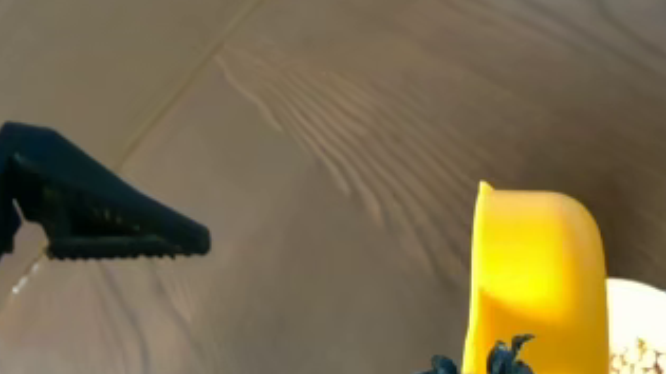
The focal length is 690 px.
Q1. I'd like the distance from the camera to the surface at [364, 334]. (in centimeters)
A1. 48.4 centimeters.

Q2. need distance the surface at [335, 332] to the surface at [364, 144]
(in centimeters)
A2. 17.5 centimeters.

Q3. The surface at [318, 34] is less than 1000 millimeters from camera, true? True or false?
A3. True.

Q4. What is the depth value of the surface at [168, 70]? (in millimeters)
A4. 943 millimeters.

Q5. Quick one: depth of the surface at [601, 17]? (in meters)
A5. 0.479 meters.

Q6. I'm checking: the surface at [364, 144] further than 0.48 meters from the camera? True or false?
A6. True.

